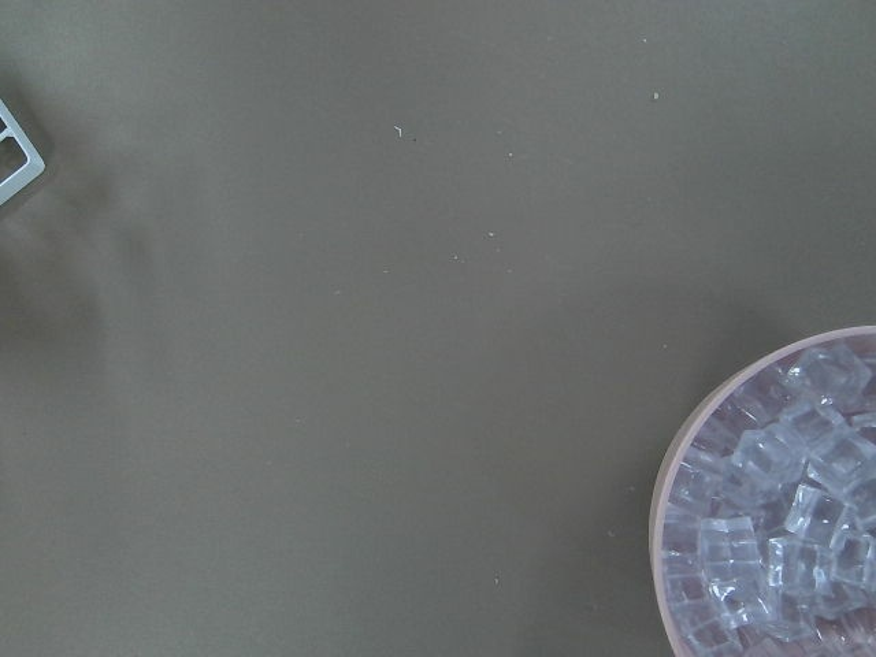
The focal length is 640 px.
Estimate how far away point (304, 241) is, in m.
0.385
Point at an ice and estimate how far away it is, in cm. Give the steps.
Location: (816, 516)
Edge pixels: (793, 506), (846, 528)
Size in the image = √((846 - 793)² + (528 - 506)²) = 57 px
Real size ≈ 2.7 cm
Depth = focal length × real size / size in the image = 640 × 2.7 / 57 = 30.3 cm
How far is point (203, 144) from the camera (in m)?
0.391
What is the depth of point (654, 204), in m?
0.373
